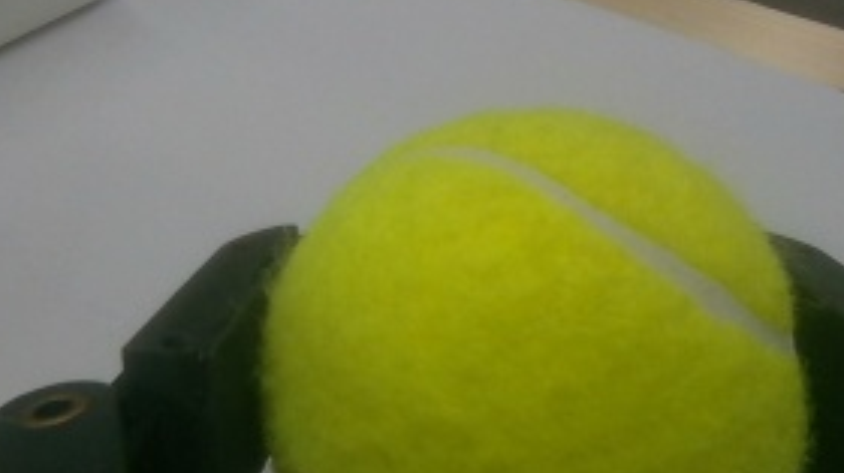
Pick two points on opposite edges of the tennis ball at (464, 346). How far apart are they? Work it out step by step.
Real size: about 5.8 cm
Opposite edges: (266, 346), (788, 346)
Apparent size = 788 - 266 = 522 px
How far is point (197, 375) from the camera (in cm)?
6.5
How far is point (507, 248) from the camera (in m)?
0.066
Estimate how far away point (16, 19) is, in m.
0.299
